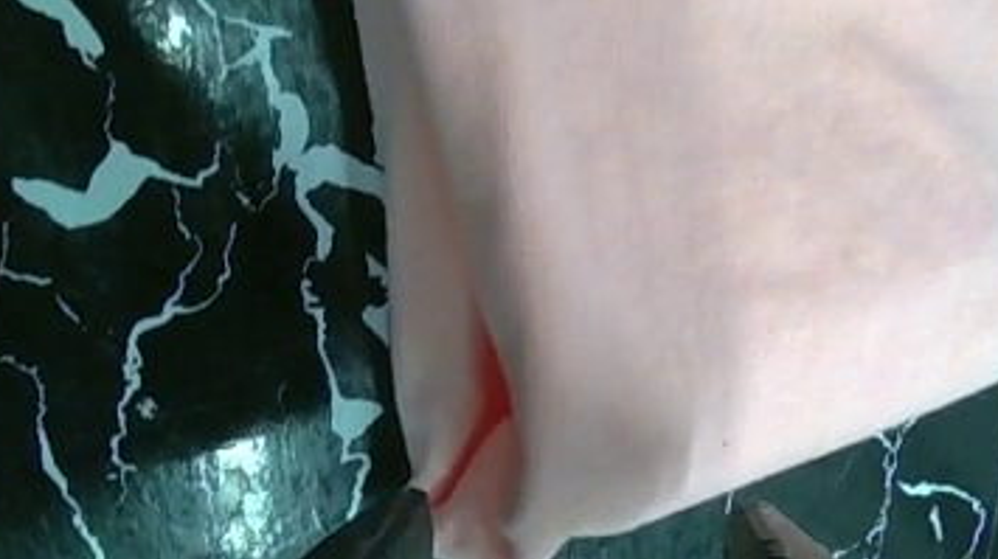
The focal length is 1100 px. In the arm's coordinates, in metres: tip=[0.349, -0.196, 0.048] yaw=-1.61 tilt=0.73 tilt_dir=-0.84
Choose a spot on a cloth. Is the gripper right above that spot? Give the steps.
Cloth: pixel (847, 63)
Spot straight below the gripper: (552, 510)
Error right in the image ≈ 0.053 m
Error up in the image ≈ 0.058 m
Image right, in the arm's axes = (cos(yaw), sin(yaw)) = (cos(-1.61), sin(-1.61)) = (-0.039, -0.999)
Image up, in the arm's axes = (-sin(yaw), cos(yaw)) = (0.999, -0.039)
Move = error right × image right + error up × image up = 0.053 × (-0.039, -0.999) + 0.058 × (0.999, -0.039) = (0.056, -0.055) m
Goal = tip + move = (0.349, -0.196) + (0.056, -0.055) = (0.405, -0.251) m
Distance to move = √(0.056² + (-0.055)²) = 0.078 m
Lined up (within 0.02 m)? 0.078 ≥ 0.02, so no
